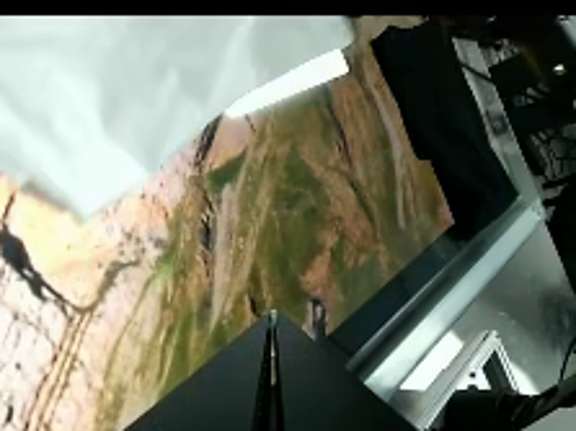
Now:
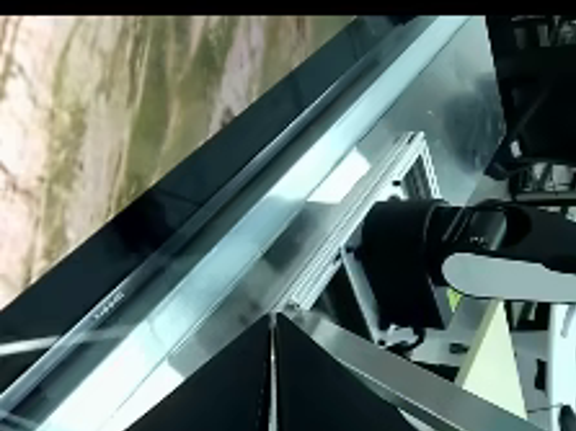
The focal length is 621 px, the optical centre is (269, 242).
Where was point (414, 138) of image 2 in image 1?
[488, 335]
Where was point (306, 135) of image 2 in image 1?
[394, 337]
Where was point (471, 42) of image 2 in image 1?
[537, 253]
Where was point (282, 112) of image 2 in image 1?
[373, 321]
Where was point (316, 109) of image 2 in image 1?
[400, 317]
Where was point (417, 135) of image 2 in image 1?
[490, 333]
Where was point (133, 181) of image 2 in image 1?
hidden
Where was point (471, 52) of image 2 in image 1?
[538, 261]
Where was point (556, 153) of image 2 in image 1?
out of view
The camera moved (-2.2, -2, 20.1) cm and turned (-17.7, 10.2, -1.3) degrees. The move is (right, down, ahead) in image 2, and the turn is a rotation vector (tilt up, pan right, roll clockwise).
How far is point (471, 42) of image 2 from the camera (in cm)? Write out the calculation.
Same point in image 1: (537, 253)
Lens distortion: small
With the camera's turn undone = (537, 253) rotated by (17.7, -10.2, 1.3) degrees = (423, 65)
Parallax in x = 423 - 471 = -48 px
Pixels from centre = 423 - 269 = 154 px
Depth = (focal length * move right - pixels from centre * move ahead) / parallax = (621 * (-2.2) - 154 * 20.1) / (-48) = (-1366.2 - 3095.4) / (-48) = -4461.6 / (-48) = 93.0 cm
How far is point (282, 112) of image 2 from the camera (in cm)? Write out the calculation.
Same point in image 1: (373, 321)
Lens distortion: small
With the camera's turn undone = (373, 321) rotated by (17.7, -10.2, 1.3) degrees = (261, 128)
Parallax in x = 261 - 282 = -21 px
Pixels from centre = 261 - 269 = -8 px
Depth = (focal length * move right - pixels from centre * move ahead) / parallax = (621 * (-2.2) - (-8) * 20.1) / (-21) = (-1366.2 - (-160.8)) / (-21) = -1205.4 / (-21) = 57.4 cm
